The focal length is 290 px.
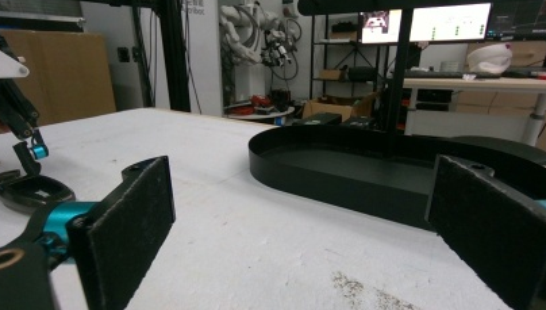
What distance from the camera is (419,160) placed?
14.04 inches

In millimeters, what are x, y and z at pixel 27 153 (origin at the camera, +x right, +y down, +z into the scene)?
(-261, -2, 306)

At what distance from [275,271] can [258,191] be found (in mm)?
114

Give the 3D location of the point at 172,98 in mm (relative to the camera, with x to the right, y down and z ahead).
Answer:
(-511, -288, 1484)

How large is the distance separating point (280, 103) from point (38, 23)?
2.145 metres

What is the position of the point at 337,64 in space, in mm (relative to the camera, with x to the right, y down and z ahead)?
(725, -1026, 3342)

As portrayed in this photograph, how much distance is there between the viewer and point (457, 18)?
1.447 m

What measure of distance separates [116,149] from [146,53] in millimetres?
1509

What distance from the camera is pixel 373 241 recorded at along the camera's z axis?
0.709 ft

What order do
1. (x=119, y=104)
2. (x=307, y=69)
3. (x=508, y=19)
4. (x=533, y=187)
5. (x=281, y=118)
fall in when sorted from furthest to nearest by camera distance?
(x=307, y=69)
(x=281, y=118)
(x=119, y=104)
(x=508, y=19)
(x=533, y=187)

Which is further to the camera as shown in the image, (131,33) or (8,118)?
(131,33)

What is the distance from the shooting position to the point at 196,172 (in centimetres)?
34.0

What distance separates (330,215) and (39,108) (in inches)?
79.31

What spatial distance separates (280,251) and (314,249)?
24 mm

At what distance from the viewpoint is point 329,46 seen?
3330 millimetres

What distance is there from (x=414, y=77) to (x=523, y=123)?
0.727 metres

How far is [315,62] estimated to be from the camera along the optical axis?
343.9cm

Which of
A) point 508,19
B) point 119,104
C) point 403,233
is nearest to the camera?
point 403,233

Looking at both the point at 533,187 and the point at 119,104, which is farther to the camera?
the point at 119,104

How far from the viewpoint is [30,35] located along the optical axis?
156.0cm

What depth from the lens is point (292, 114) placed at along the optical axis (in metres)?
3.327

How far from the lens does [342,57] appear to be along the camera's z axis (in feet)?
10.802

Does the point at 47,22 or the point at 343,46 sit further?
the point at 343,46
